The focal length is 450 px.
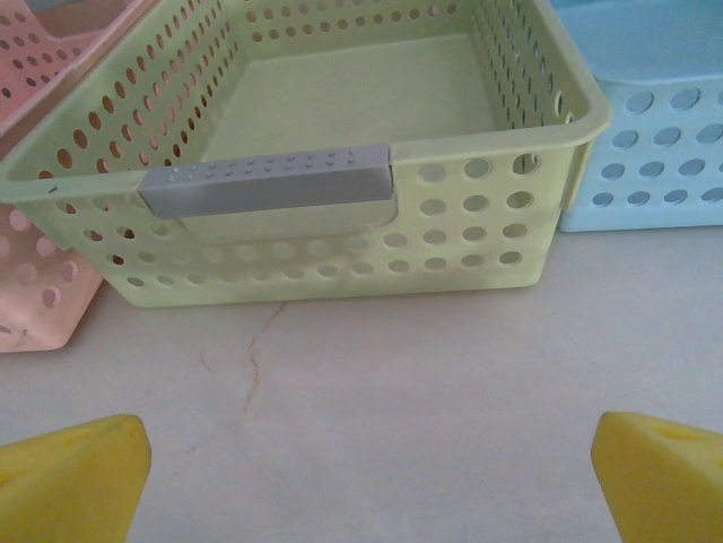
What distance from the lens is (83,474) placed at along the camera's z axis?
0.075m

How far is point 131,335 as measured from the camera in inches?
8.14

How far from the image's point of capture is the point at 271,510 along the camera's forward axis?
148 millimetres

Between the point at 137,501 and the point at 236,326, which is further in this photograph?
the point at 236,326

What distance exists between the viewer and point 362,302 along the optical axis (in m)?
0.200

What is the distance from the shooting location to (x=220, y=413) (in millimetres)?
174

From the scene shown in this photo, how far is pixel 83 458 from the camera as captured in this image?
7.5 cm

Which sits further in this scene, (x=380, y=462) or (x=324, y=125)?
(x=324, y=125)

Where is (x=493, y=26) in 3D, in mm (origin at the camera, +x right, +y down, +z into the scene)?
(81, -152, 274)

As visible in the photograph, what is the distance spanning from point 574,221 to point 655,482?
0.148m

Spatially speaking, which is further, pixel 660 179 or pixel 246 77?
pixel 246 77

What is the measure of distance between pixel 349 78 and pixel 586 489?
301 mm

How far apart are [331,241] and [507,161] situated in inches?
2.71

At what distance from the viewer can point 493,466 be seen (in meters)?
0.148

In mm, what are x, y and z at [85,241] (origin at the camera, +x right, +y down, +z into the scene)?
(-107, -11, 171)

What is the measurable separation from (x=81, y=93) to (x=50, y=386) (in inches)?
5.15

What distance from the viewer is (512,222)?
157 millimetres
